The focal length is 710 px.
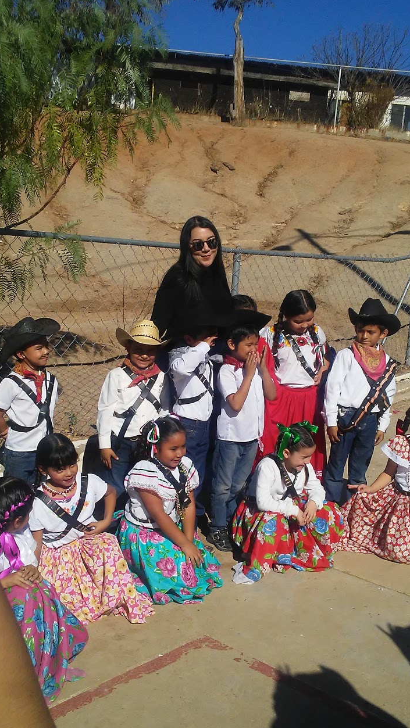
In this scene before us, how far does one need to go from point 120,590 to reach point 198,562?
1.62 ft

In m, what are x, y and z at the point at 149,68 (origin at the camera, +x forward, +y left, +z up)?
(6.02, 0.46, 2.45)

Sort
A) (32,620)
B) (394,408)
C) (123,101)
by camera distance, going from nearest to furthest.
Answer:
(32,620)
(123,101)
(394,408)

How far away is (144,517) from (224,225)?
17.0m

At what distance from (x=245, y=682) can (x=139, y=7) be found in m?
4.56

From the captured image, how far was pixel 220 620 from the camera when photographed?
367cm

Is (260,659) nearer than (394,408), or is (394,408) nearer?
(260,659)

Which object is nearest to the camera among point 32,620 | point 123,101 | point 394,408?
point 32,620

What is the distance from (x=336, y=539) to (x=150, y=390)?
152cm

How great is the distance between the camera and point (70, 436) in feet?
18.4

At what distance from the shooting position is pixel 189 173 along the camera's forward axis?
2302 centimetres

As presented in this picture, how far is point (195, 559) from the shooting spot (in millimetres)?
3964

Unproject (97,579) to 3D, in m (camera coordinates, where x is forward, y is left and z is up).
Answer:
(3.75, 0.57, -1.15)

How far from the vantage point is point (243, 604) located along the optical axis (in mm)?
3849

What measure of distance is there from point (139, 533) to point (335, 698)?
1396 millimetres

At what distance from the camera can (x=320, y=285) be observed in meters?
13.3

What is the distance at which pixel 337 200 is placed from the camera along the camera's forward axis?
2198 centimetres

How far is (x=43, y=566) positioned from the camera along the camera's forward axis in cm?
367

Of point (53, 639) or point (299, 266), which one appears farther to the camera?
point (299, 266)

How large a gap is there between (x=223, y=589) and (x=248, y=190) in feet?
65.6

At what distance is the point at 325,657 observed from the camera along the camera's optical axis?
3.33 metres

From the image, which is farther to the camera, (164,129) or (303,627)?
(164,129)

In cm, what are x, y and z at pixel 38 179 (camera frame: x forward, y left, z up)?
(485, 112, 124)
